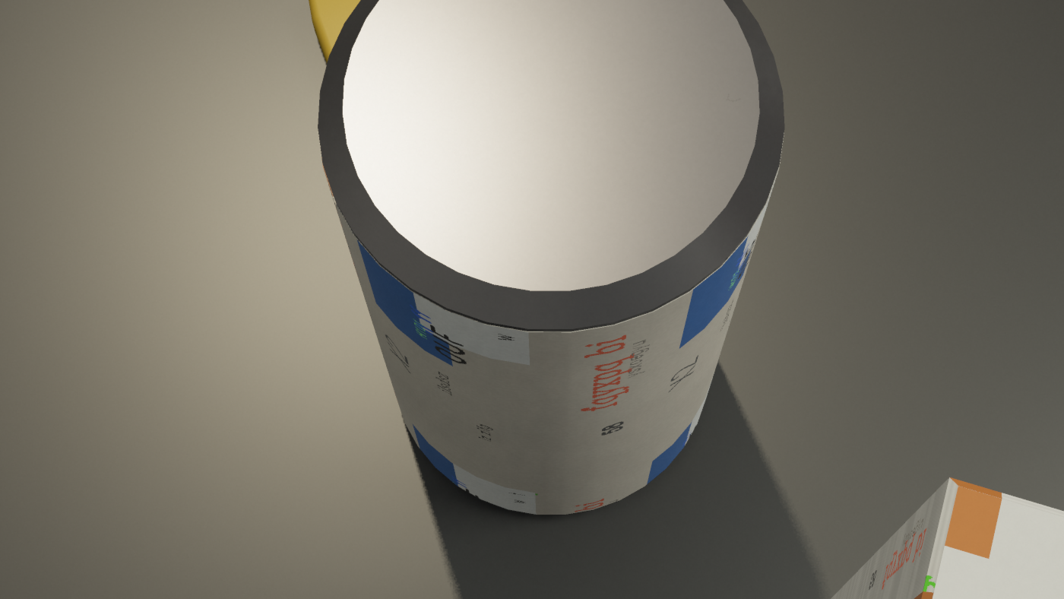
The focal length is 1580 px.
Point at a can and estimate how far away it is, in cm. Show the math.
Location: (551, 225)
Edge pixels: (352, 257), (750, 257)
Apparent size = 750 − 352 = 398 px
Real size ≈ 5.7 cm
Distance from the camera = focal length × real size / apparent size = 1580 × 5.7 / 398 = 22.6 cm
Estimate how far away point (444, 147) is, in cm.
21.8
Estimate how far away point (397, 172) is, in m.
0.216
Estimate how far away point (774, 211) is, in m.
0.346
